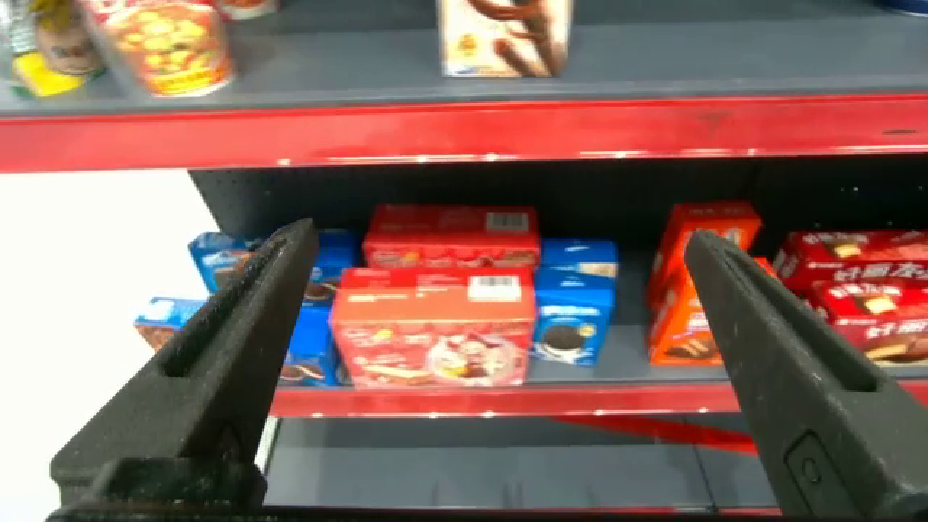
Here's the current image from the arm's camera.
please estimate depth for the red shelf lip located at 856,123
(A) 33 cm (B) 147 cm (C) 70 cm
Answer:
A
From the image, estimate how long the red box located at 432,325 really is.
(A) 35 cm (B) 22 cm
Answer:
B
